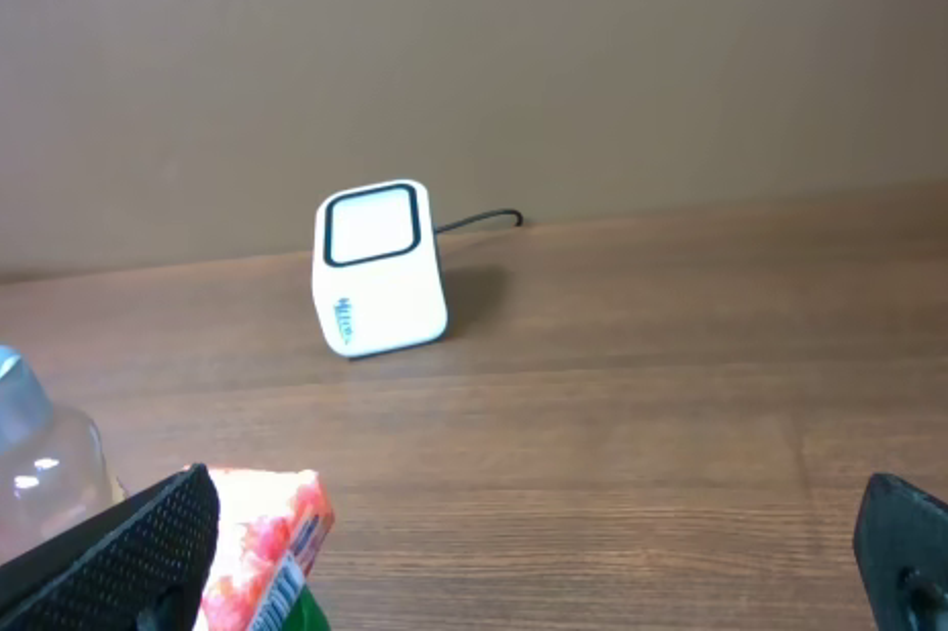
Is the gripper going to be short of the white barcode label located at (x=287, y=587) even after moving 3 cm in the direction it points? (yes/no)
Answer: Yes.
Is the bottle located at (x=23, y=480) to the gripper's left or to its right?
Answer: Left.
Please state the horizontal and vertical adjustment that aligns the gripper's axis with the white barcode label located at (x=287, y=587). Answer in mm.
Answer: Left by 73 mm / down by 95 mm.
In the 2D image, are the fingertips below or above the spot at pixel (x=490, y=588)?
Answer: Above.
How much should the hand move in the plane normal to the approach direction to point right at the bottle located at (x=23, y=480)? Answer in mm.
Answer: Left by 163 mm / down by 78 mm.
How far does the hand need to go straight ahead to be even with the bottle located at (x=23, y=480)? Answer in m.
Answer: 0.087 m.
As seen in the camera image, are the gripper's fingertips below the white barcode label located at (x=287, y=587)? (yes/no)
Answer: No.
